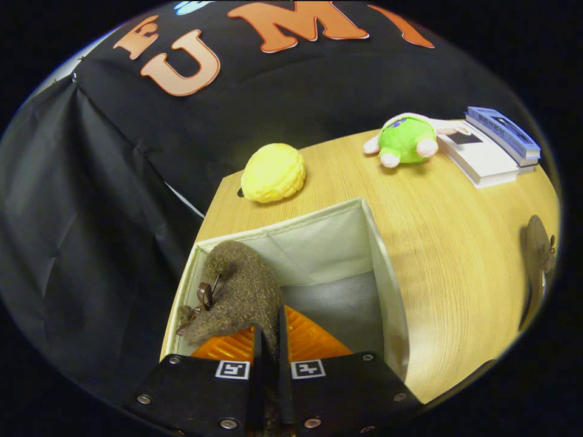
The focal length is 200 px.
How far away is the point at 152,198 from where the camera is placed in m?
0.68

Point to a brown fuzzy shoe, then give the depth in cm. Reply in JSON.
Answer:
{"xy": [242, 291], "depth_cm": 12.3}

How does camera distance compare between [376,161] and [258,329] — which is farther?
[376,161]

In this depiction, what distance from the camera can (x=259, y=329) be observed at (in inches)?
3.90

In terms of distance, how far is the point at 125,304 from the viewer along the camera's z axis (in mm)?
472

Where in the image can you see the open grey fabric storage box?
(382, 272)

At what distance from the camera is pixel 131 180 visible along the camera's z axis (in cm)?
61.2

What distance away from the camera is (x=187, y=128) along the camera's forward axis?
64.4cm

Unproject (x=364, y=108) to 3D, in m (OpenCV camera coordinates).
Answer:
(0.253, -0.423, 0.539)

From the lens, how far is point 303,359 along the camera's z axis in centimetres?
7.1

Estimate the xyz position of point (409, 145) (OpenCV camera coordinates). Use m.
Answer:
(0.226, -0.160, 0.307)

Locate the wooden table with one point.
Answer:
[449, 243]

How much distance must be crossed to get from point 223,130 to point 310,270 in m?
0.69

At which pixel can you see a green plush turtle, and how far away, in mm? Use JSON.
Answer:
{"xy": [407, 141], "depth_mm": 307}

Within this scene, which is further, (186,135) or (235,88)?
(186,135)

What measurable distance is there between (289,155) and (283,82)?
0.35 meters

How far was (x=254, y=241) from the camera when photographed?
0.19 m

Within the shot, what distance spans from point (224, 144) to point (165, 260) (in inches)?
23.99

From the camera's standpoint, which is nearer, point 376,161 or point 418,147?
point 418,147

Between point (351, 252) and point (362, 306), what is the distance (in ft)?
0.30

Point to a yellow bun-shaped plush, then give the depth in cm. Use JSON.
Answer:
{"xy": [273, 173], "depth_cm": 41.1}

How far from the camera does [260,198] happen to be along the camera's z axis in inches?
17.37
